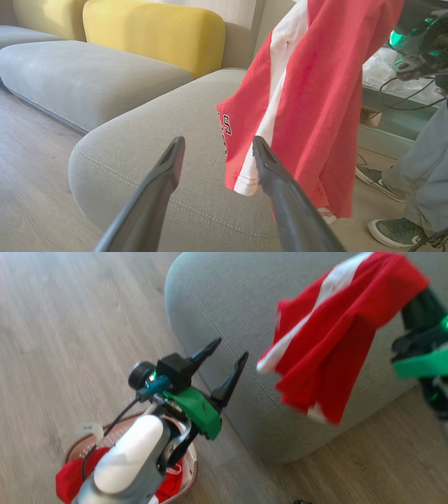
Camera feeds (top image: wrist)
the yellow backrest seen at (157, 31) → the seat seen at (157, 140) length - 91 cm
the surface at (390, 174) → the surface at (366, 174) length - 13 cm
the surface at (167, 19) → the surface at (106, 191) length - 101 cm
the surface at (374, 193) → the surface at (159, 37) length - 147 cm
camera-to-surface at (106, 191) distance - 34 cm
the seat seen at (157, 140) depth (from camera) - 40 cm
